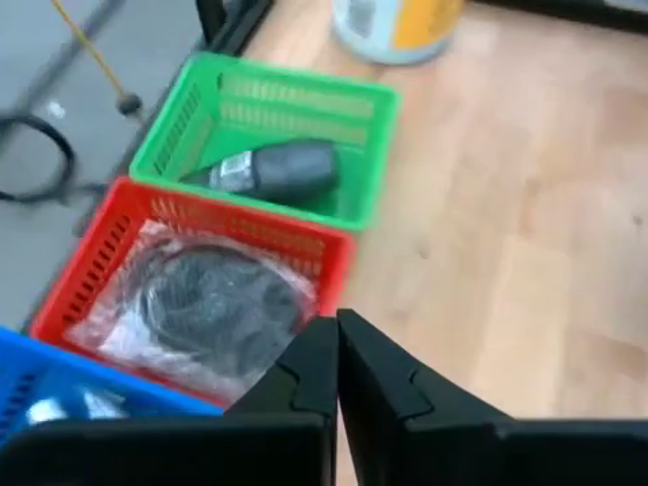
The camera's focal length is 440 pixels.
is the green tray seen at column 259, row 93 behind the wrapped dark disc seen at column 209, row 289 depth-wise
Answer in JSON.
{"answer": true}
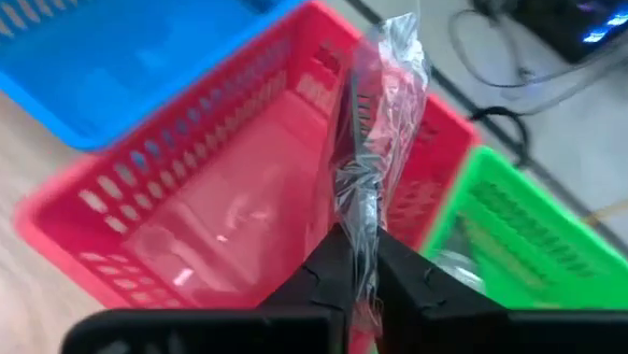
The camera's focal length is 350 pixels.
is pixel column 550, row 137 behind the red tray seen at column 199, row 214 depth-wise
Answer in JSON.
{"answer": true}
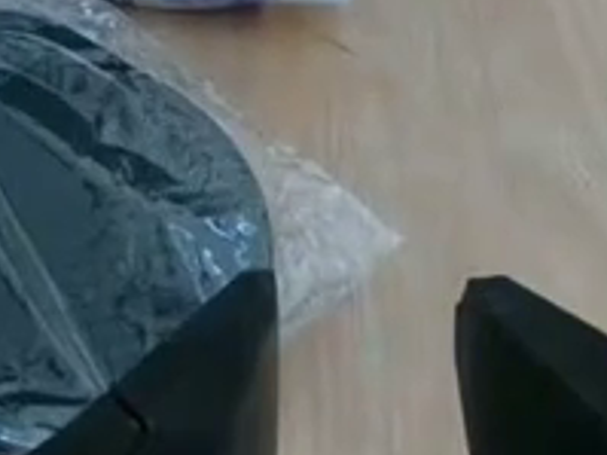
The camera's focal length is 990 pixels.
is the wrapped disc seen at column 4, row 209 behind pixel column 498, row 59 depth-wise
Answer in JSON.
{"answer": false}
